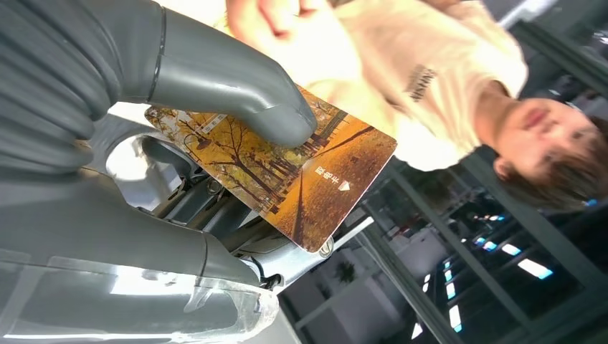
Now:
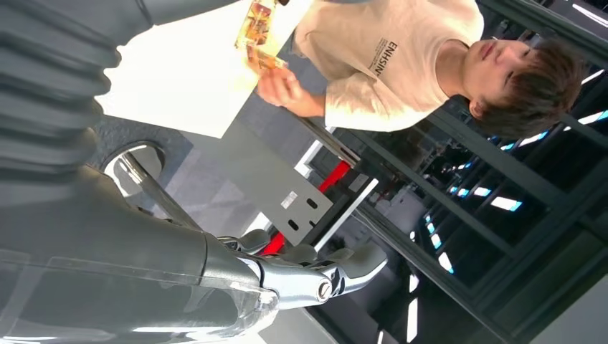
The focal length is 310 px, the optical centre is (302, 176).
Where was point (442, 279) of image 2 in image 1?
[444, 336]
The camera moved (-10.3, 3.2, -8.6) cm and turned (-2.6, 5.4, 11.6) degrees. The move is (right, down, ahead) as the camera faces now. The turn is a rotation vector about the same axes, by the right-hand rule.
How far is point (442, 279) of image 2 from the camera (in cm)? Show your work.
In image 1: (444, 336)
Lens distortion: small
Corrected for the turn = (444, 336) rotated by (2.6, -5.4, -11.6) degrees = (434, 286)
Parallax in x = 434 − 442 = -8 px, too small to triangulate
Depth ≈ 282.9 cm
